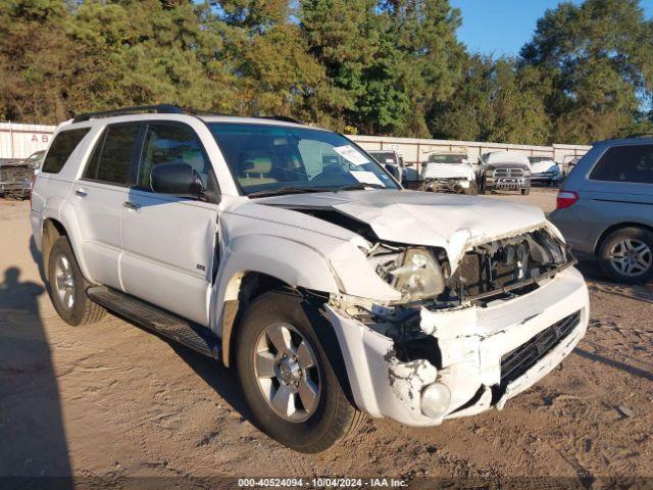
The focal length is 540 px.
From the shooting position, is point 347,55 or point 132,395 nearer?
point 132,395

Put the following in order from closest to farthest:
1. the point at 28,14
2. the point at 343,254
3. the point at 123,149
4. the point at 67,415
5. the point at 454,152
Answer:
the point at 343,254 → the point at 67,415 → the point at 123,149 → the point at 454,152 → the point at 28,14

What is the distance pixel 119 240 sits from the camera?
4.30m

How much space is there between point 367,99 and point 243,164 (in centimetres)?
3536

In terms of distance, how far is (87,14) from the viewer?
27.5 metres

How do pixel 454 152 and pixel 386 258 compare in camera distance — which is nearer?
pixel 386 258

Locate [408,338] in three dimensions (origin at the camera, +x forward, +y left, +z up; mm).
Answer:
(2498, -378, -430)

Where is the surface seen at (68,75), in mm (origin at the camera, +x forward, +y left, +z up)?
(28562, 13562, 8943)

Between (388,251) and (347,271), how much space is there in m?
0.30

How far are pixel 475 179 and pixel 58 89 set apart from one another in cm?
2227

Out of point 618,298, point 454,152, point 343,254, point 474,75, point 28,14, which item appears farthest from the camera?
point 474,75

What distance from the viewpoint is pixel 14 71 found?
91.5ft

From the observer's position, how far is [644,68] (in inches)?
1993

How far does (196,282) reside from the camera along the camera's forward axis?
11.6 ft

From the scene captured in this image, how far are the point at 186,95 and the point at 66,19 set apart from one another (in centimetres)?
786

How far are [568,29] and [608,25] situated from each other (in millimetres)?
3420

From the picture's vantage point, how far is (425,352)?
2.44 metres

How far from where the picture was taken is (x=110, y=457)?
9.96ft

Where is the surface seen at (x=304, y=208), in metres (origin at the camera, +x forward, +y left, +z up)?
(3.03, 0.12, 0.20)

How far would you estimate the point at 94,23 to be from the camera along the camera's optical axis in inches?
1088

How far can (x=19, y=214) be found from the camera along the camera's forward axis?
1370cm

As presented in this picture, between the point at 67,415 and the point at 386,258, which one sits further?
the point at 67,415

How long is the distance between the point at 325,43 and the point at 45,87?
1636cm
